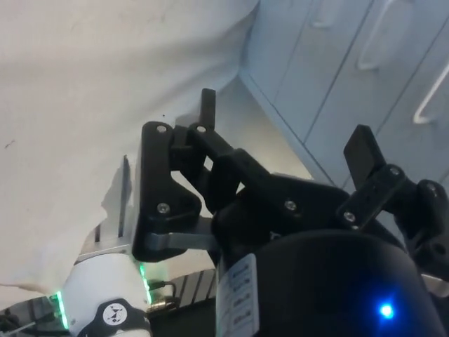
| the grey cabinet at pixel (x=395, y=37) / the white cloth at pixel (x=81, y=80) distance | 347 millimetres |
